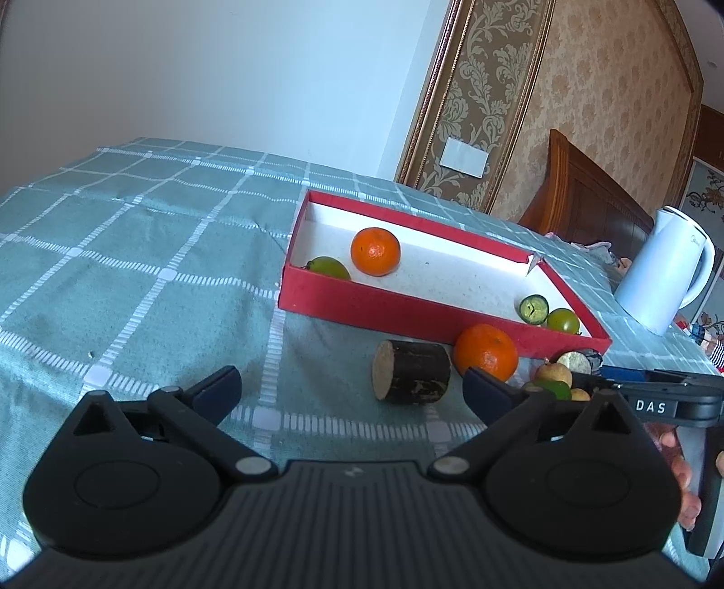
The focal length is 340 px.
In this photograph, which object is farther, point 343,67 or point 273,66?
point 343,67

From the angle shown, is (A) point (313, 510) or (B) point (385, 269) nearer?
(A) point (313, 510)

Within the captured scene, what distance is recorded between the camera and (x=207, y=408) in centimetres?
10.5

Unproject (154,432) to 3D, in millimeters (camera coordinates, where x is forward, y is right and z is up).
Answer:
(82, -60, -44)

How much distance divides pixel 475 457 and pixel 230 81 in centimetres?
89.5

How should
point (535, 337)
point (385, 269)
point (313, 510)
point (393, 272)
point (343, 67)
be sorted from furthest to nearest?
1. point (343, 67)
2. point (393, 272)
3. point (385, 269)
4. point (535, 337)
5. point (313, 510)

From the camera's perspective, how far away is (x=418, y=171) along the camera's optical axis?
0.90m

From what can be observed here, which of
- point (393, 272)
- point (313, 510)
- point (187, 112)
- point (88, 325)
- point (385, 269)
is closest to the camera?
point (313, 510)

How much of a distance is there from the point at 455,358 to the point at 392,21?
0.92 meters

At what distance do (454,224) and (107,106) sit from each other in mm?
869

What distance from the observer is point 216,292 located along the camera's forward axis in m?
0.22

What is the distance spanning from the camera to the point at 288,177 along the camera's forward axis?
1.656 feet

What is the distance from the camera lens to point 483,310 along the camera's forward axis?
30.6 centimetres

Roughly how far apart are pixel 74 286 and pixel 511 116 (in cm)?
116.0

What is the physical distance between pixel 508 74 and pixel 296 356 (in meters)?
1.07

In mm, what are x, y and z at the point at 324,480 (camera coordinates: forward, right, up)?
(56, -5, -37)

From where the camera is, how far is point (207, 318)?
0.19m

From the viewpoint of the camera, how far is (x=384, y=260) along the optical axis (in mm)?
281

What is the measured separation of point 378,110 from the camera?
0.85m

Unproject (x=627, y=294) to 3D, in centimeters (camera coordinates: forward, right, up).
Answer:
(49.6, 53.6, -1.4)

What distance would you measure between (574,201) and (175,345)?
4.803 feet

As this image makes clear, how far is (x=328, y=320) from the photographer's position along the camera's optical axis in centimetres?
22.7

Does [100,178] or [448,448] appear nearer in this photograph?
[448,448]
